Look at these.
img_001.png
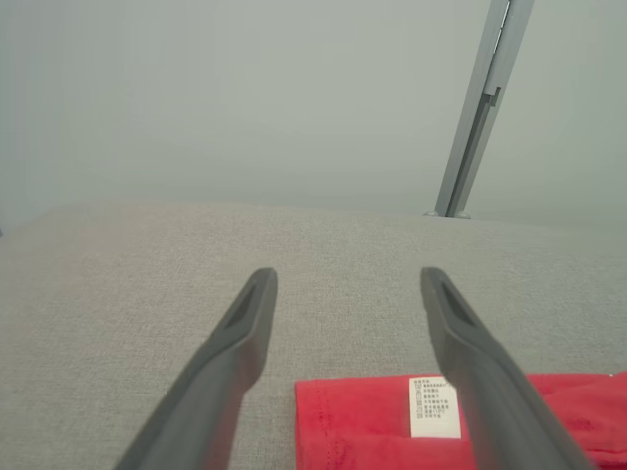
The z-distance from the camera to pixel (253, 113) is 0.687 m.
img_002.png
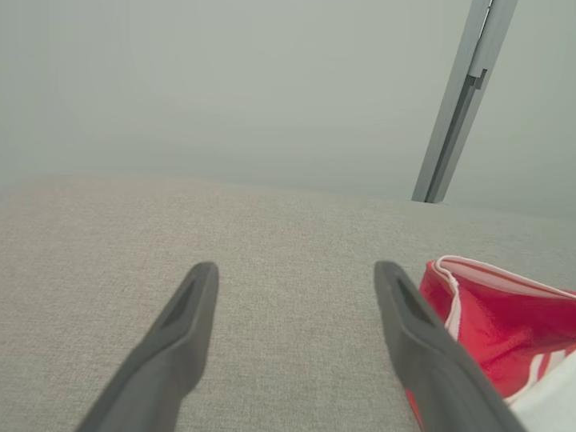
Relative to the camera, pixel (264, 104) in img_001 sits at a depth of 0.679 m.
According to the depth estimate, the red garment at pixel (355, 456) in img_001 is 0.161 m from the camera.
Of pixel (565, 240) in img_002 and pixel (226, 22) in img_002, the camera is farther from pixel (226, 22) in img_002.
